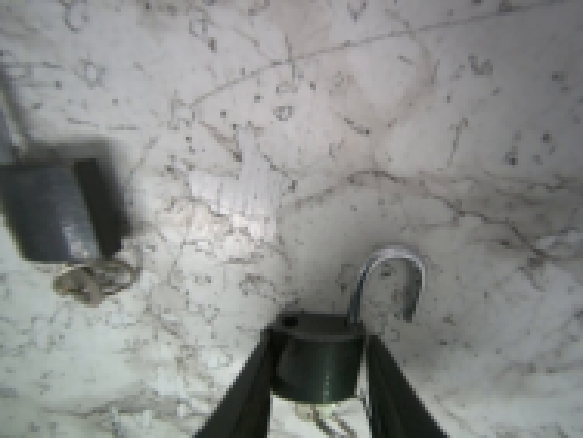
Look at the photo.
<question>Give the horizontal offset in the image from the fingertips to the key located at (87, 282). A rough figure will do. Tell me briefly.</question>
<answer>0.08 metres to the left to line up with the key located at (87, 282).</answer>
